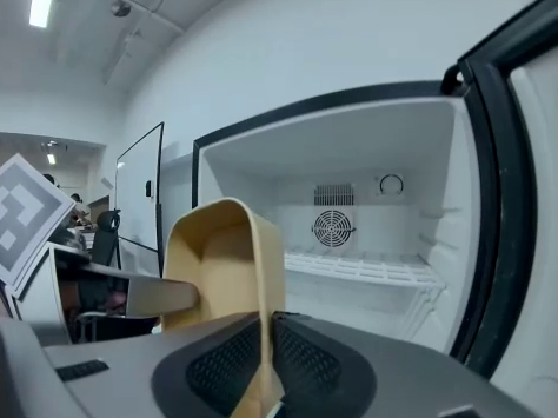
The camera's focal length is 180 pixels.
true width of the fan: 3 inches.
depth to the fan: 15 inches.
